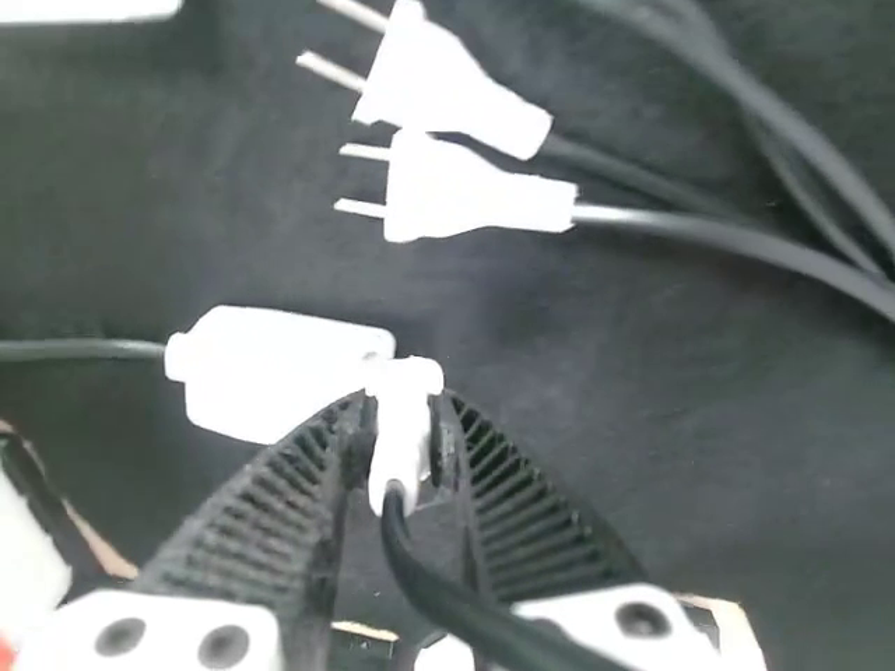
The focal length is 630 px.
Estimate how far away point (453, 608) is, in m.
0.08
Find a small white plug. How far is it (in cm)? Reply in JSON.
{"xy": [445, 192], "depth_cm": 13.5}
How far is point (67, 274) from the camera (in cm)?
16.4
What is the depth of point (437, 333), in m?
0.17
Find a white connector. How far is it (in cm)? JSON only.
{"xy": [427, 84], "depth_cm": 12.9}
